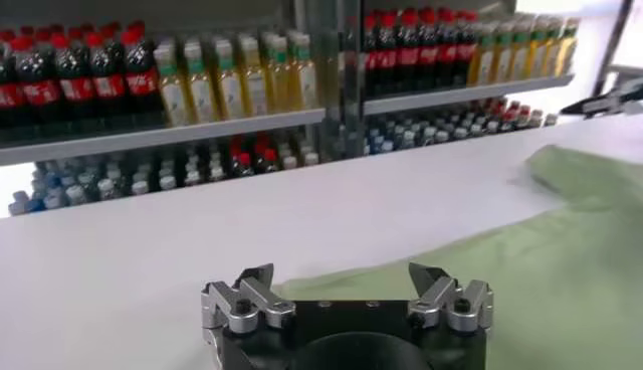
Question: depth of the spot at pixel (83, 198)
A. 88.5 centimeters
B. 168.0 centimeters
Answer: A.

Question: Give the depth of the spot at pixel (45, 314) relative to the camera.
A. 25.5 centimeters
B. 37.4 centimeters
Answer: A.

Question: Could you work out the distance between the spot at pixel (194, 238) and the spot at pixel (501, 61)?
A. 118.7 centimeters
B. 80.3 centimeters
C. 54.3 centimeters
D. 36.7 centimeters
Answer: A.

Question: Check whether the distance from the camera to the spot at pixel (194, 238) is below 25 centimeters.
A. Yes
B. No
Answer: B.

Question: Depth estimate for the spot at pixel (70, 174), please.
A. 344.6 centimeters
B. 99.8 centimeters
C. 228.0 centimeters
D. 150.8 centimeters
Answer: B.

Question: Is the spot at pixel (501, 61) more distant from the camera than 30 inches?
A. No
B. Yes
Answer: B.

